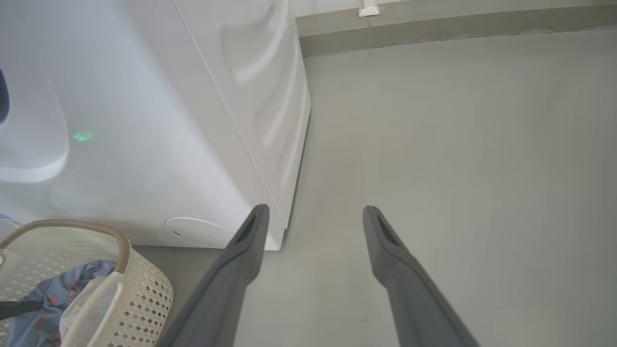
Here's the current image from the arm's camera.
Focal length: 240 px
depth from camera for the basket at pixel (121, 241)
Estimated at 29.7 centimeters.
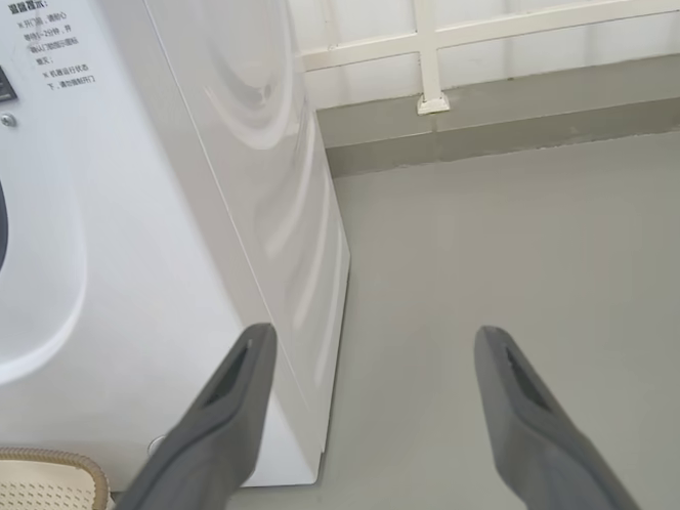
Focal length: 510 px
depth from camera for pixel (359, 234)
Estimated at 92.1 centimeters.
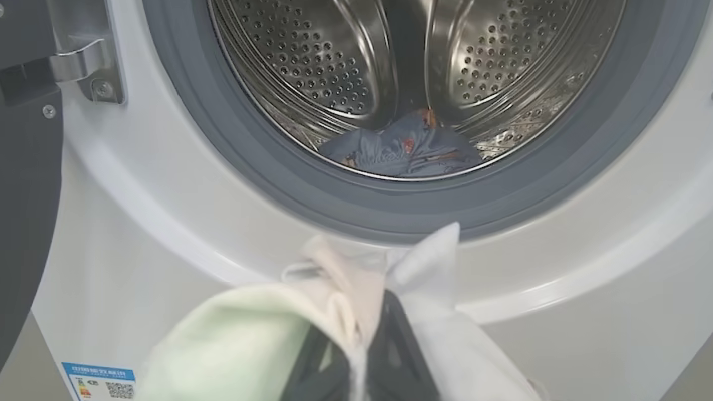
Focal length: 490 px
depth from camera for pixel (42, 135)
Estimated at 26.7 centimeters.
